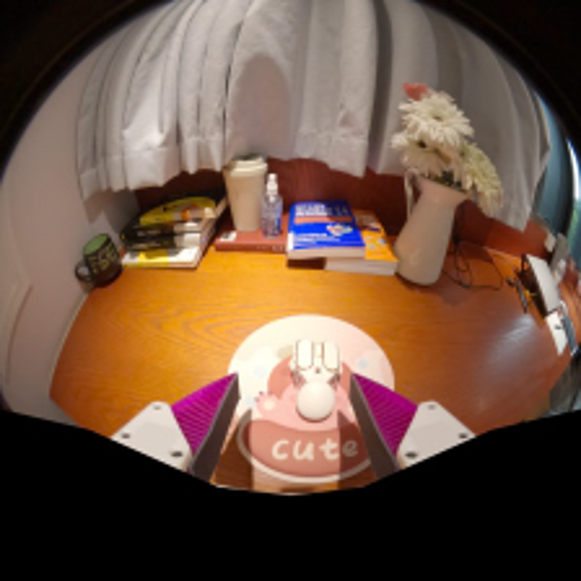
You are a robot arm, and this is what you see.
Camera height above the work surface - 29 cm
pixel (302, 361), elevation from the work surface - 3 cm
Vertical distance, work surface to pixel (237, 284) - 0 cm
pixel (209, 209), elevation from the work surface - 10 cm
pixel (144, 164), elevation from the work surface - 23 cm
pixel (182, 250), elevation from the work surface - 3 cm
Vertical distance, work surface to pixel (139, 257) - 2 cm
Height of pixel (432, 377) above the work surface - 0 cm
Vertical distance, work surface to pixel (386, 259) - 4 cm
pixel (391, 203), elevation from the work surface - 7 cm
